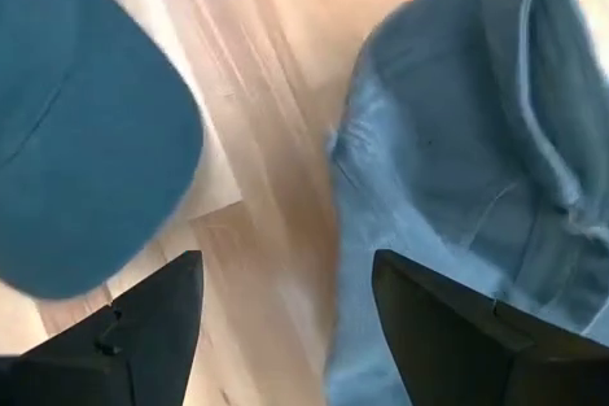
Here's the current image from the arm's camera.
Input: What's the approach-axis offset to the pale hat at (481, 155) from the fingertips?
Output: 8 cm in the pointing direction.
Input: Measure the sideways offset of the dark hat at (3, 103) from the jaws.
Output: Just about 12 cm to the left.
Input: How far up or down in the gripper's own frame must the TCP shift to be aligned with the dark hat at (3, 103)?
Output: Go 3 cm up.
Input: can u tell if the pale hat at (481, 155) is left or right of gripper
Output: Right for the pale hat at (481, 155).
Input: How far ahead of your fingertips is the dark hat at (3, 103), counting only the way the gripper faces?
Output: Estimated 8 cm.
